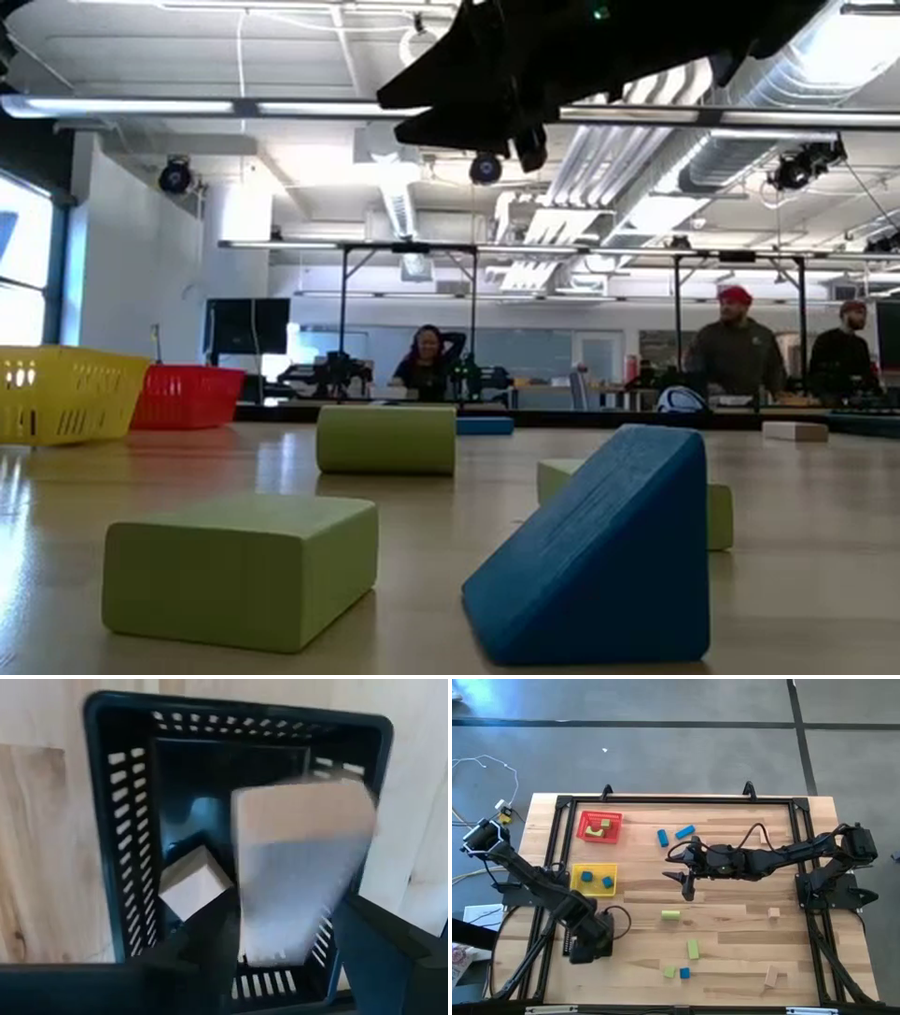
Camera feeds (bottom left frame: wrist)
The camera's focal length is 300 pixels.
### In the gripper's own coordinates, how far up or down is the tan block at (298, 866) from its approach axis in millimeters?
25mm up

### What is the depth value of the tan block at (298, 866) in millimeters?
76mm

